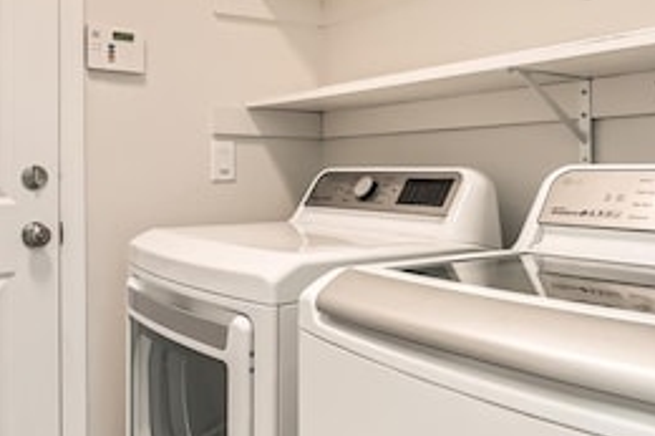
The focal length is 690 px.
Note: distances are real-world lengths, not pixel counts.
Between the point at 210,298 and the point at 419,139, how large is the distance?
0.96 metres

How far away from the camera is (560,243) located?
4.29ft

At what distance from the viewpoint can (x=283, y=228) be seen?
1.83 metres

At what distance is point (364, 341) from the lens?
3.06ft

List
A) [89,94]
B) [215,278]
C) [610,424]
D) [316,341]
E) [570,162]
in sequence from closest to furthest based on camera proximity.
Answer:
1. [610,424]
2. [316,341]
3. [215,278]
4. [570,162]
5. [89,94]

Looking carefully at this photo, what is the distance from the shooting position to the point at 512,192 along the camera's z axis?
1728 mm

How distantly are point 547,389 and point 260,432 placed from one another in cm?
58

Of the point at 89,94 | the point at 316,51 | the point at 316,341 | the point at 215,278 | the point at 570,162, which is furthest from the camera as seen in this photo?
the point at 316,51

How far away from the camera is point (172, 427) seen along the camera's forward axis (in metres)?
1.55

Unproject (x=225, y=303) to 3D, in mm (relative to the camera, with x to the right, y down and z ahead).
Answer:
(-183, 150, 1220)

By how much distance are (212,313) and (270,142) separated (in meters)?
1.07

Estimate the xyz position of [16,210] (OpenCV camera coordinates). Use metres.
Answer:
(-0.82, -0.02, 1.78)

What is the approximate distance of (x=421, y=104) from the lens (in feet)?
6.44

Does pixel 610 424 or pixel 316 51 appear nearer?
pixel 610 424

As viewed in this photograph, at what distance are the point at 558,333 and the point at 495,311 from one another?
0.31 ft

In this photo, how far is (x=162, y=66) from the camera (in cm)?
201

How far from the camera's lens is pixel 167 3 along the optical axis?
201 cm

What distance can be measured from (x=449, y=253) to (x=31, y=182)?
1.12 m

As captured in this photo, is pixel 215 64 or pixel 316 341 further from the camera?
pixel 215 64

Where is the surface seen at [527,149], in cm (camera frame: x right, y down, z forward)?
(49, -17, 169)

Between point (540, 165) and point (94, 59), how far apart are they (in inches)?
48.1

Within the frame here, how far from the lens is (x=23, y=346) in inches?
71.1

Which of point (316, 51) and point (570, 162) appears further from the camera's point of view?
point (316, 51)
